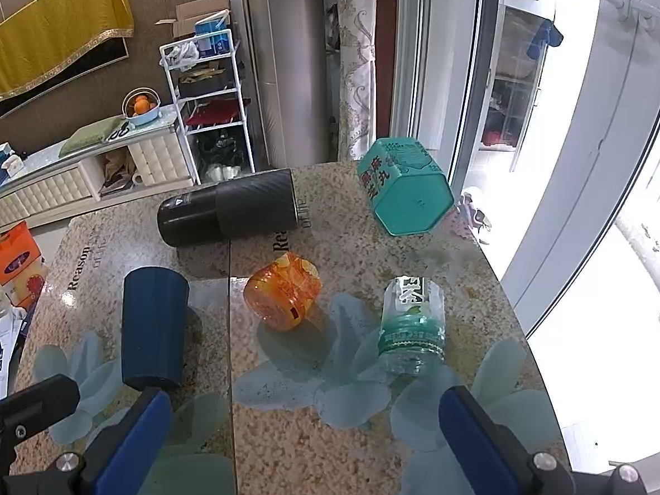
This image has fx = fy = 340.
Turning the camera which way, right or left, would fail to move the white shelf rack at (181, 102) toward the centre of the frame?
Right.
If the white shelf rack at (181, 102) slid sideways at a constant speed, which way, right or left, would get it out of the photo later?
Right.
